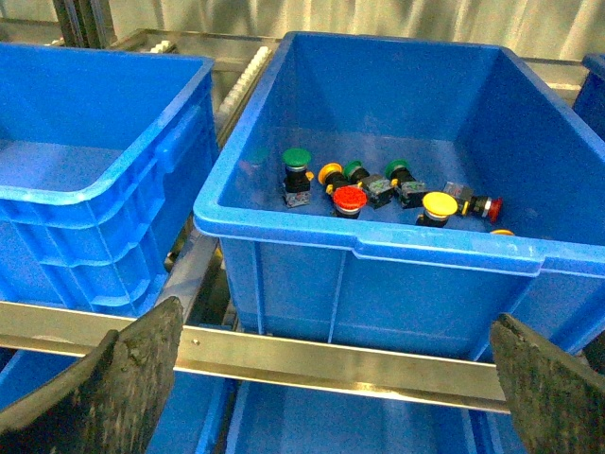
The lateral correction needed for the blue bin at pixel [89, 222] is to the left.
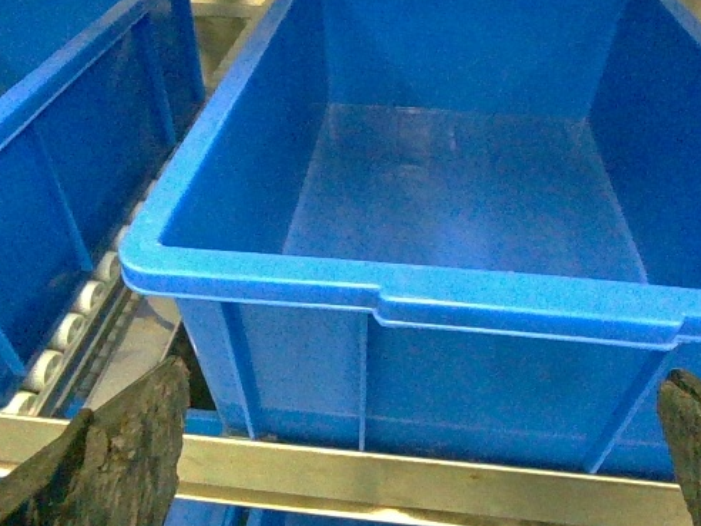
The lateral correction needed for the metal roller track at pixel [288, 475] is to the left.
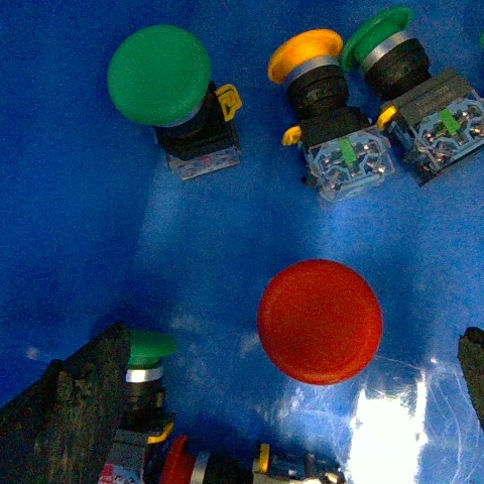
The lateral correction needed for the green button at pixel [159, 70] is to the left.
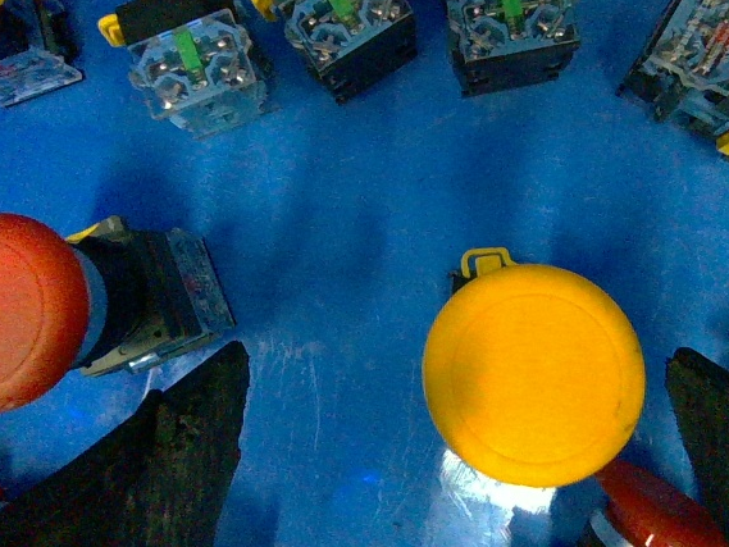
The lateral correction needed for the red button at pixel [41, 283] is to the left.
